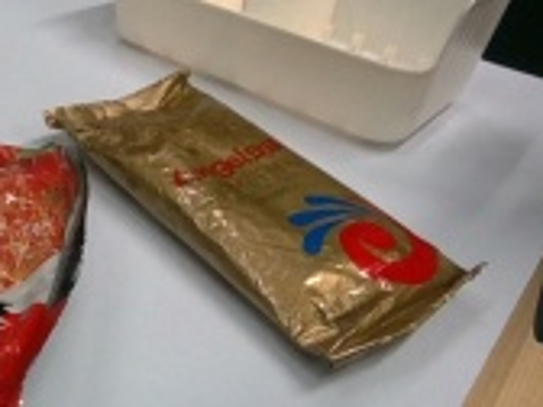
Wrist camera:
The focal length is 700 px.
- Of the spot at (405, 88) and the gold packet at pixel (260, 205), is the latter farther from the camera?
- Nope
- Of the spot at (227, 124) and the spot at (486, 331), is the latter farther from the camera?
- Nope
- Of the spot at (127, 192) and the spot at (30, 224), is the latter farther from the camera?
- Nope
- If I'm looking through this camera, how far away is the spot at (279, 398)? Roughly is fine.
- 25 cm
